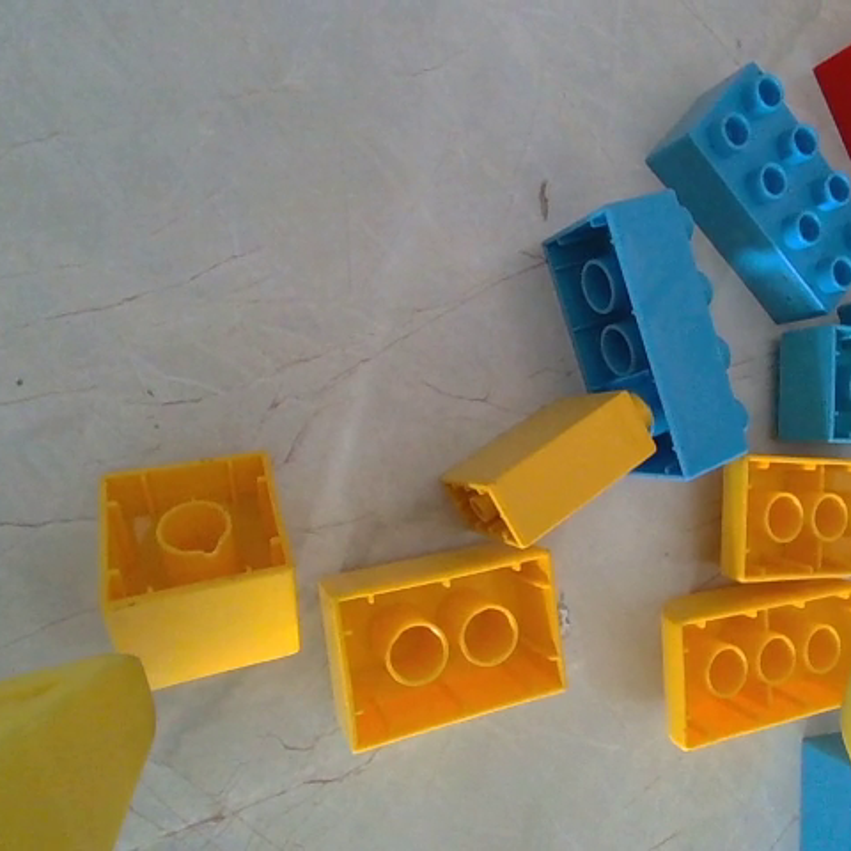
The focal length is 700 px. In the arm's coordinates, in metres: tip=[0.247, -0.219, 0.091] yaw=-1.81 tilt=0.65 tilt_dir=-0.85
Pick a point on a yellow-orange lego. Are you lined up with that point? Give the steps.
Yellow-orange lego: pixel (759, 656)
Spot straight below the gripper: (393, 617)
Error right in the picture ≈ 0.095 m
Error up in the picture ≈ -0.018 m
Picture right, in the arm's axes = (cos(yaw), sin(yaw)) = (cos(-1.81), sin(-1.81)) = (-0.237, -0.972)
Picture up, in the arm's axes = (-sin(yaw), cos(yaw)) = (0.972, -0.237)
Move = error right · picture right + error up · picture up = 0.095 · (-0.237, -0.972) + (-0.018) · (0.972, -0.237) = (-0.040, -0.088) m
New position = tip + move = (0.247, -0.219) + (-0.040, -0.088) = (0.207, -0.307) m
Length of the move = √((-0.040)² + (-0.088)²) = 0.097 m
Lined up (within 0.02 m)? 0.097 ≥ 0.02, so no
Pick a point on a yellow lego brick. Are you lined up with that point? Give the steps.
Yellow lego brick: pixel (195, 559)
Spot straight below the gripper: (393, 617)
Error right in the picture ≈ -0.036 m
Error up in the picture ≈ 0.014 m
Picture right, in the arm's axes = (cos(yaw), sin(yaw)) = (cos(-1.81), sin(-1.81)) = (-0.237, -0.972)
Picture up, in the arm's axes = (-sin(yaw), cos(yaw)) = (0.972, -0.237)
Move = error right · picture right + error up · picture up = -0.036 · (-0.237, -0.972) + 0.014 · (0.972, -0.237) = (0.022, 0.032) m
New position = tip + move = (0.247, -0.219) + (0.022, 0.032) = (0.269, -0.187) m
Length of the move = √(0.022² + 0.032²) = 0.039 m
Lined up (within 0.02 m)? 0.039 ≥ 0.02, so no
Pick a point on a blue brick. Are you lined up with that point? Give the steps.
Blue brick: pixel (743, 167)
Spot straight below the gripper: (393, 617)
Error right in the picture ≈ 0.091 m
Error up in the picture ≈ 0.107 m
Picture right, in the arm's axes = (cos(yaw), sin(yaw)) = (cos(-1.81), sin(-1.81)) = (-0.237, -0.972)
Picture up, in the arm's axes = (-sin(yaw), cos(yaw)) = (0.972, -0.237)
Move = error right · picture right + error up · picture up = 0.091 · (-0.237, -0.972) + 0.107 · (0.972, -0.237) = (0.082, -0.114) m
New position = tip + move = (0.247, -0.219) + (0.082, -0.114) = (0.329, -0.333) m
Length of the move = √(0.082² + (-0.114)²) = 0.140 m
Lined up (within 0.02 m)? 0.140 ≥ 0.02, so no
